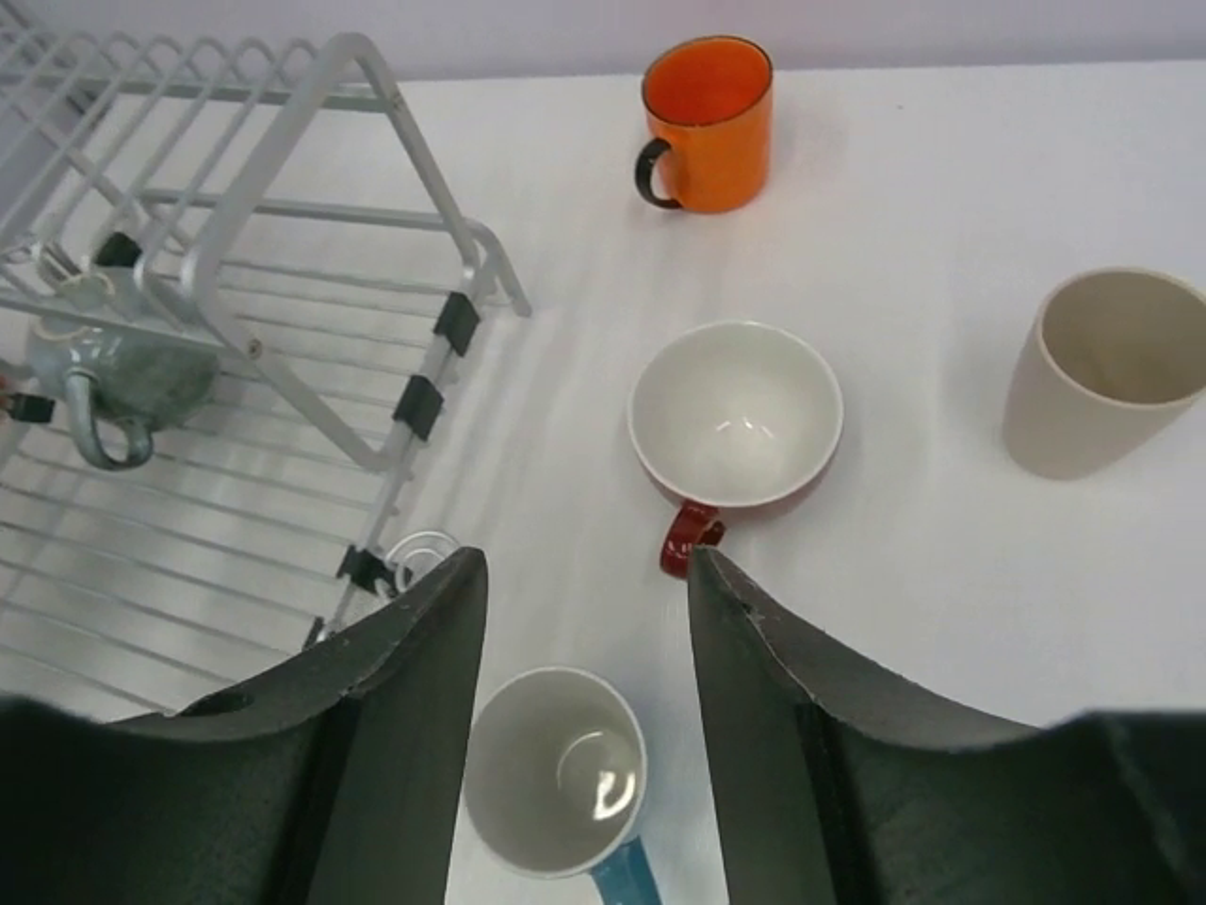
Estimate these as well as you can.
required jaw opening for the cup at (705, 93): 0.08 metres.
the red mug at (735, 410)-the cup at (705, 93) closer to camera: The red mug.
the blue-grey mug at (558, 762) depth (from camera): 0.38 metres.
